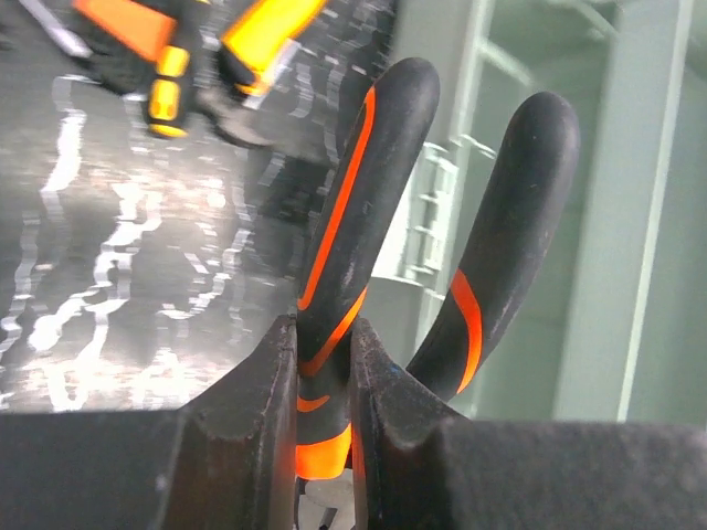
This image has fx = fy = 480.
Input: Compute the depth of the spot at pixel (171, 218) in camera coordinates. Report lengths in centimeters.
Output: The spot at pixel (171, 218) sits about 30.6 cm away.
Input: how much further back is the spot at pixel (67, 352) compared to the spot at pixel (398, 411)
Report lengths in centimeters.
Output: Depth difference is 19.8 cm.
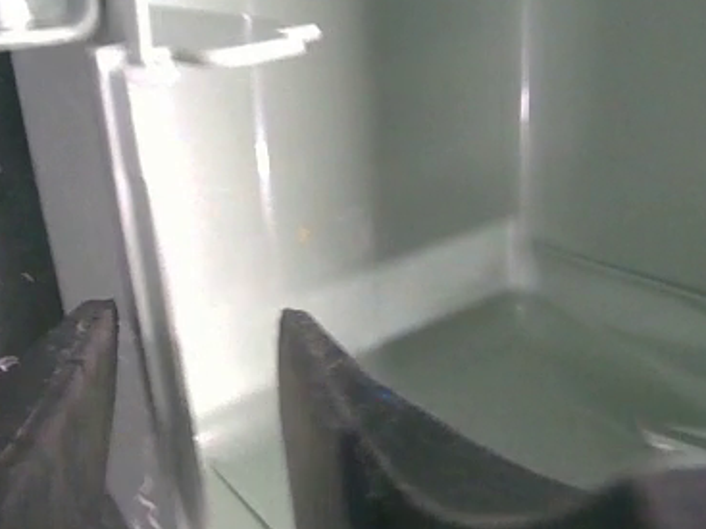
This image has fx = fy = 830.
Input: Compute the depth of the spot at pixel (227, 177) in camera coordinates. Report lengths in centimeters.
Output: The spot at pixel (227, 177) sits about 25.5 cm away.
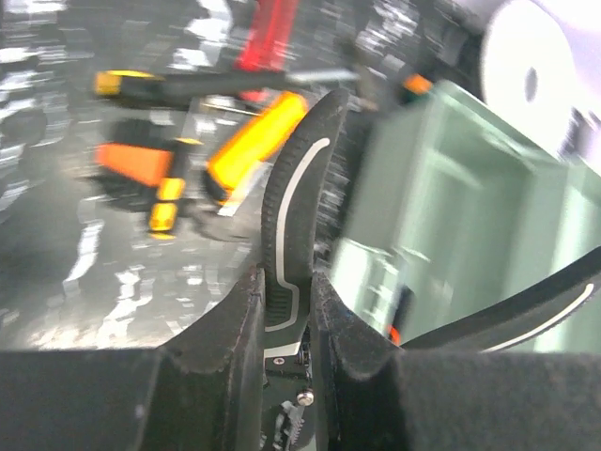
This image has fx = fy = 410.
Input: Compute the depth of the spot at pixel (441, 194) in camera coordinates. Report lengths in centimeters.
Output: The spot at pixel (441, 194) sits about 53.0 cm away.
